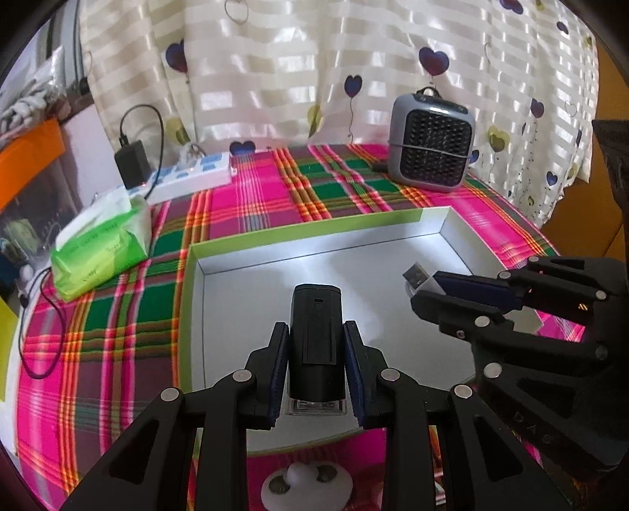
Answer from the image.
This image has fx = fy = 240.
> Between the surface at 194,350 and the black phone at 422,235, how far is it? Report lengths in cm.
Not in the image.
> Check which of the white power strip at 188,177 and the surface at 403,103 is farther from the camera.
white power strip at 188,177
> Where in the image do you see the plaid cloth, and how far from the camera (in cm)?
252,196, 28 cm
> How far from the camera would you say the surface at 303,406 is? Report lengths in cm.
9
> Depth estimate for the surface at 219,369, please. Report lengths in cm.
14
